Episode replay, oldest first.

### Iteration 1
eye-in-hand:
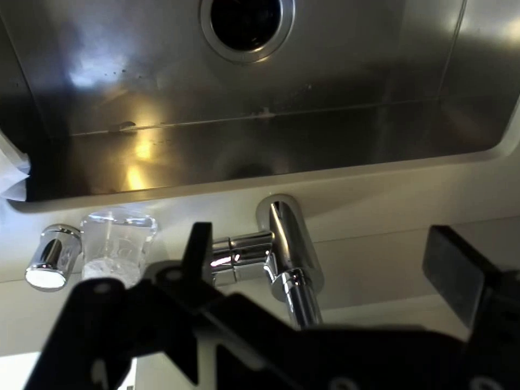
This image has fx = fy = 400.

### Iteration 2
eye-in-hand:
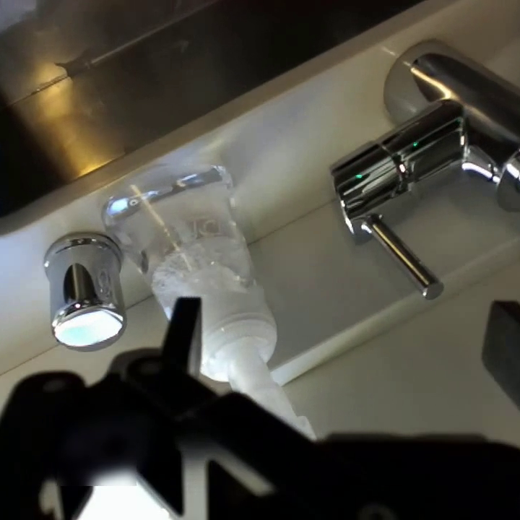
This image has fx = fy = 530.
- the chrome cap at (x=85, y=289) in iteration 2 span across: 4 cm
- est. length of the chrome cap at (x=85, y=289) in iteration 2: 7 cm
